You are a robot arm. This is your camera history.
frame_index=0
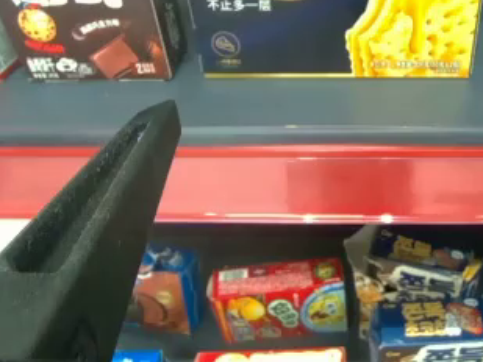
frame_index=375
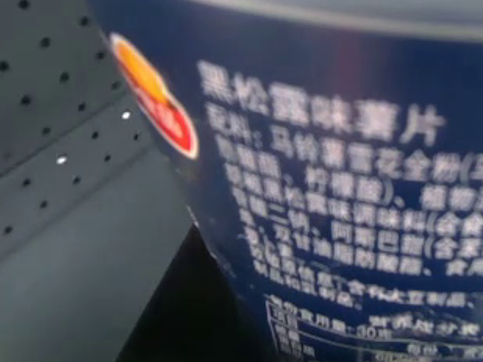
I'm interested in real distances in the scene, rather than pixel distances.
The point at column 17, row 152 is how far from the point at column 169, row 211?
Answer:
9.5cm.
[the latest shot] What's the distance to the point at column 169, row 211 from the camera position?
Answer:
36.1cm.
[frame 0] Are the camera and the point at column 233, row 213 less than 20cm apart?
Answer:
Nope.
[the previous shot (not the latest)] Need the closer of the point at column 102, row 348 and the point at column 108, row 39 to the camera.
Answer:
The point at column 102, row 348.
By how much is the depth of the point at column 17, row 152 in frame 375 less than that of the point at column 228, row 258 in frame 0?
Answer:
29.0cm.
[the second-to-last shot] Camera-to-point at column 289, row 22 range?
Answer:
28.2cm.
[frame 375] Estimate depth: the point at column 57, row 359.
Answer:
30.7cm.
